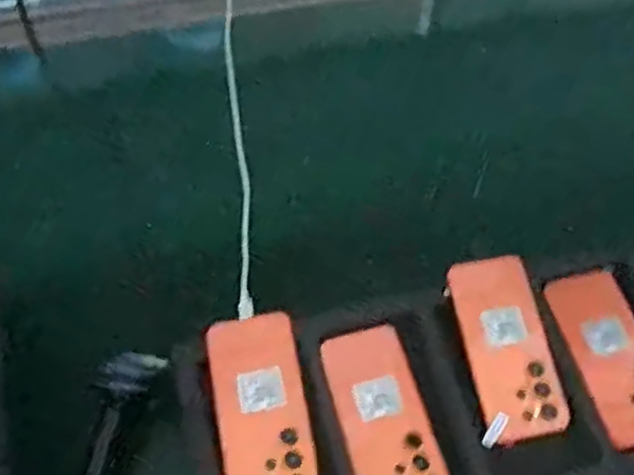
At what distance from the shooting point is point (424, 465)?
24.81 inches

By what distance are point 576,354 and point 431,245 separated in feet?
0.579

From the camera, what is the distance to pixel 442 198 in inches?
28.59

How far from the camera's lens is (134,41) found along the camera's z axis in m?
1.082

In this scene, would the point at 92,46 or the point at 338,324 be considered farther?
the point at 92,46

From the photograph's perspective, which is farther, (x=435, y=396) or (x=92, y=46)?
(x=92, y=46)

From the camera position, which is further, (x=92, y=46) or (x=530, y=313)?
(x=92, y=46)

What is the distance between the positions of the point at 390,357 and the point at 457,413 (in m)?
0.080

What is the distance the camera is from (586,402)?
2.184 feet

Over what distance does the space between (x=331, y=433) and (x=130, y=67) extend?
694mm

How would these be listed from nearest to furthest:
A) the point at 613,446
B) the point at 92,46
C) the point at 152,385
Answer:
the point at 613,446 < the point at 152,385 < the point at 92,46

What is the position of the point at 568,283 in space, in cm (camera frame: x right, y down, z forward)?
(25.8, 4.8, 72.0)

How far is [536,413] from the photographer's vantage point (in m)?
0.654

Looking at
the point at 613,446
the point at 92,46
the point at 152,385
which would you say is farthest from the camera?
the point at 92,46

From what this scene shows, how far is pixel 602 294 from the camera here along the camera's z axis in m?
0.716

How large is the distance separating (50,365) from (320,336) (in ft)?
0.853

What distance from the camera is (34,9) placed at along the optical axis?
41.38 inches

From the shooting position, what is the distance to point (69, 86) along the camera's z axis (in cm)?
107.2

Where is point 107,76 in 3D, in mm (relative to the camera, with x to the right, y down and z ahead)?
(-320, -246, 1084)

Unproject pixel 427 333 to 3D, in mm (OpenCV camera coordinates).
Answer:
(108, 94, 686)

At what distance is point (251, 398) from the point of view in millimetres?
643

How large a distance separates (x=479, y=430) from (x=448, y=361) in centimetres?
6.9

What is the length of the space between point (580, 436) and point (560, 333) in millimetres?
101
